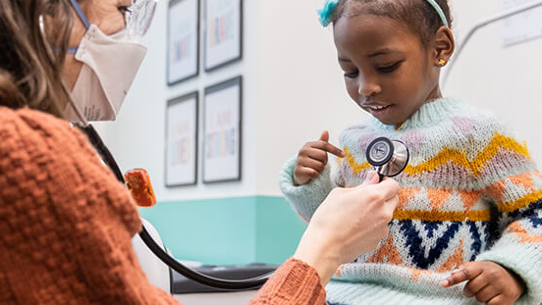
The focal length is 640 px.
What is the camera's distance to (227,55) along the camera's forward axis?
107 inches

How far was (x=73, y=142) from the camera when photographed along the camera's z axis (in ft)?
1.85

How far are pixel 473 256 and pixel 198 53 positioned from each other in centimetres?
213

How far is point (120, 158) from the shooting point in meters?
3.70

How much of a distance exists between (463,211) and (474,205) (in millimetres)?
26

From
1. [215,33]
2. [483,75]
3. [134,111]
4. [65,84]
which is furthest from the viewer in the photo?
[134,111]

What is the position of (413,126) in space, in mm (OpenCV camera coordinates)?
(245, -45, 1098)

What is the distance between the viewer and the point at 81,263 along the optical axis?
1.77 feet

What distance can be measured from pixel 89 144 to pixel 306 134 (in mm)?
2017

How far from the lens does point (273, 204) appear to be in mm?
2535

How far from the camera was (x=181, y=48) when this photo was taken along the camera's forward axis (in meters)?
3.11

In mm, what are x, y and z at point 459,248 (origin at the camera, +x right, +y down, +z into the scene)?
(303, 155, 1030)

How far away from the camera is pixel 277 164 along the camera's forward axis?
2.55m

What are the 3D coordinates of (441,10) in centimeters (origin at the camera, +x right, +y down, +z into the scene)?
(29, -24, 110)

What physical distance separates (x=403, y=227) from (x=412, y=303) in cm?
12

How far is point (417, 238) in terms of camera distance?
103 cm

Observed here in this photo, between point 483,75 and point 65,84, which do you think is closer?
point 65,84

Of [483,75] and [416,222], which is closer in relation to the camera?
[416,222]

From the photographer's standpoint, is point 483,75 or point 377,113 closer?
point 377,113

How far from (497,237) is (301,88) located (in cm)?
158

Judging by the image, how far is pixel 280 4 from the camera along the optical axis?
2592 mm

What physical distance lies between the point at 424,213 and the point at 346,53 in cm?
29

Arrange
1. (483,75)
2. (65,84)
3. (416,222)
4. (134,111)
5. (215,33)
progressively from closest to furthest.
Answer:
(65,84) → (416,222) → (483,75) → (215,33) → (134,111)
